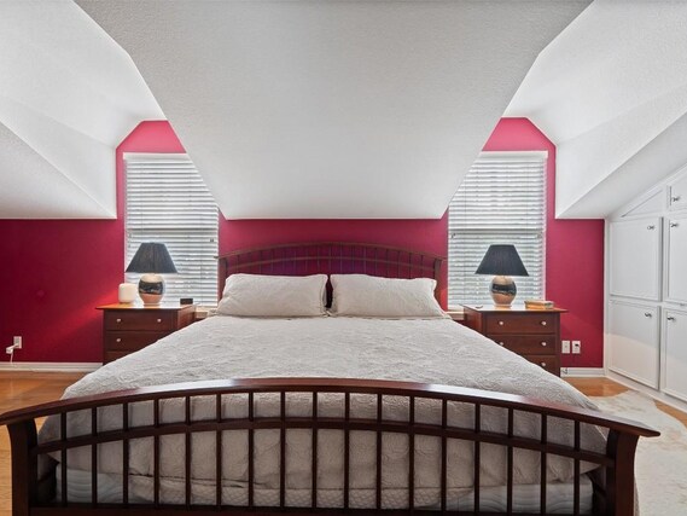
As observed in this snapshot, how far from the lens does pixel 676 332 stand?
9.27 ft

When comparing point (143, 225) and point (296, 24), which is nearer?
point (296, 24)

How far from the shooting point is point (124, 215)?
3.47m

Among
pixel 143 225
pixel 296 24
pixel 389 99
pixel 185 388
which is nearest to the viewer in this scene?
pixel 185 388

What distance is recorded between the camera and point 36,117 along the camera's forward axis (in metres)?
2.57

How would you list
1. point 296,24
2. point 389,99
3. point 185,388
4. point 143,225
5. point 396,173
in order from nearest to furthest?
point 185,388
point 296,24
point 389,99
point 396,173
point 143,225

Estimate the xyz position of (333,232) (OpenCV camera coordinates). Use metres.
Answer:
(-0.10, -0.25, 3.50)

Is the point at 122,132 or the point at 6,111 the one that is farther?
the point at 122,132

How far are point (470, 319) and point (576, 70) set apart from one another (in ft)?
6.70

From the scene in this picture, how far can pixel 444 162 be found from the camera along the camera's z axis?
2.84 m

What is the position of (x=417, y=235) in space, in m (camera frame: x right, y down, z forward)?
(0.71, -0.22, 3.54)

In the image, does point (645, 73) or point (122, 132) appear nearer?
point (645, 73)

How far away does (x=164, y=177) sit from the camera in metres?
3.49

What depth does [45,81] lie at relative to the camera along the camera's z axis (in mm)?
2487

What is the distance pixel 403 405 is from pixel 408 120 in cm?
190

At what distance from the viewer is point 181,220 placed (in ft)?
11.5

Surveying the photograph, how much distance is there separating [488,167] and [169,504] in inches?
139

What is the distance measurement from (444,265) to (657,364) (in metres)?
1.80

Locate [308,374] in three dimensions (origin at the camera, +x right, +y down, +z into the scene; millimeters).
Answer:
(-144, 471, 1449)

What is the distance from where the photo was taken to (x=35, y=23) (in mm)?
2044

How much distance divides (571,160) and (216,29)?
3092 mm

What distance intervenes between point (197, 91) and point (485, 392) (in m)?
2.26

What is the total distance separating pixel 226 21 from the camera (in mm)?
1832
